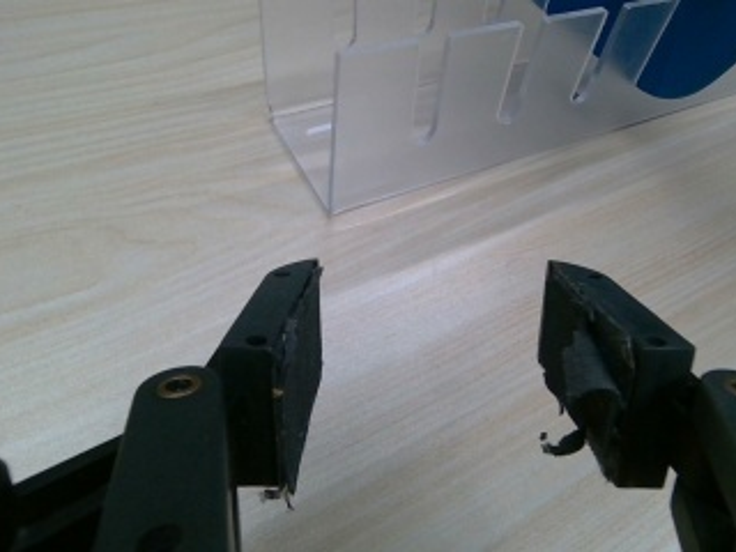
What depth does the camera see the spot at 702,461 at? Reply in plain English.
Measured from the camera, the spot at 702,461 is 66 millimeters away.
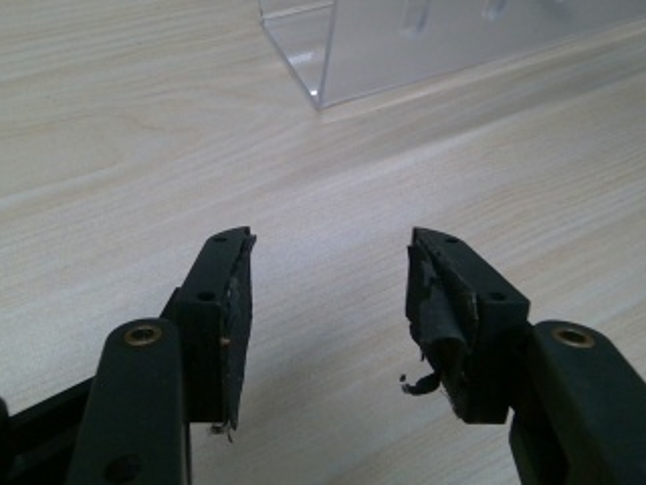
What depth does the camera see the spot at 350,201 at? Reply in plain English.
Measured from the camera, the spot at 350,201 is 164 millimeters away.
